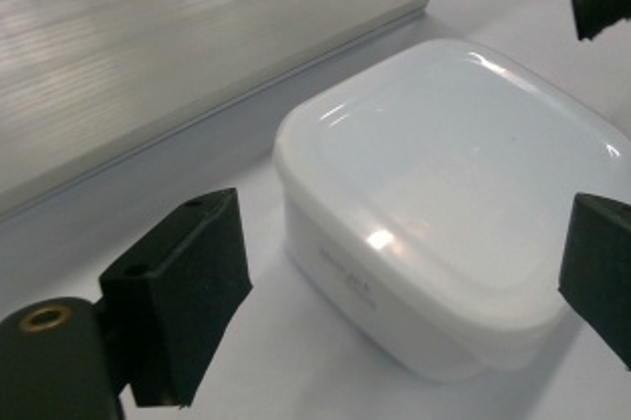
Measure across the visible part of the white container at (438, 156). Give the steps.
Physical size ≈ 13.0 cm
Opposite edges: (354, 320), (522, 68)
Apparent size = √((522 − 354)² + (320 − 68)²) = 303 px
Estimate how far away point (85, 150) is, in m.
0.19
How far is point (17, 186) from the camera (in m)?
0.17
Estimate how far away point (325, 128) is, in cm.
15.9
